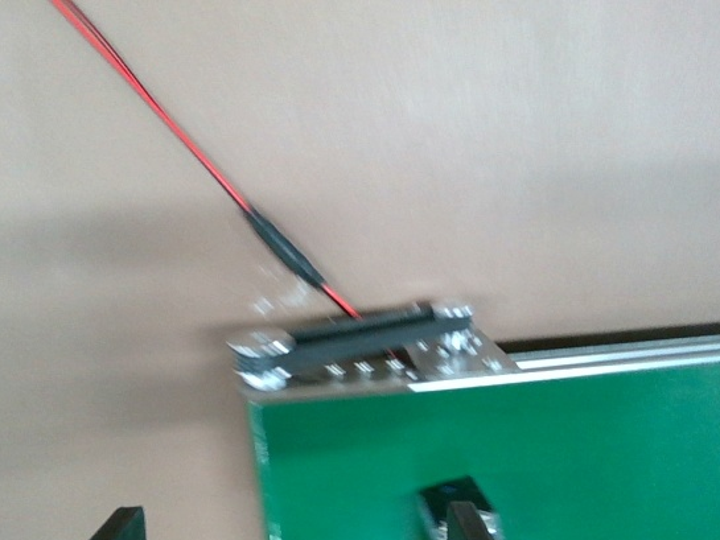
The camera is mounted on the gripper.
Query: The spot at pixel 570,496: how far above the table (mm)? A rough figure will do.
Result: 70
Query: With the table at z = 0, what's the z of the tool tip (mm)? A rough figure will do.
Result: 149
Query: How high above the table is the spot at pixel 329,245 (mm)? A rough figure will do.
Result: 0
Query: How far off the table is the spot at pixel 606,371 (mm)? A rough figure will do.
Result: 69
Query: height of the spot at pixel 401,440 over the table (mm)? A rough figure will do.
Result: 68
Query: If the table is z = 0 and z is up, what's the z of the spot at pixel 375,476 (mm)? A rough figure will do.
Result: 68
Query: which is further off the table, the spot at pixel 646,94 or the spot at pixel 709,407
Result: spot at pixel 709,407
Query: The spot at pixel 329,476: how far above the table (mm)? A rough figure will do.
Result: 67
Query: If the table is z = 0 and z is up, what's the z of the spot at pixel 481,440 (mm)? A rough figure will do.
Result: 69
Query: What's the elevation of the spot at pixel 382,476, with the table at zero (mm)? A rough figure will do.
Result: 68
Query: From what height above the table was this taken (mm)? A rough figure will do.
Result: 285
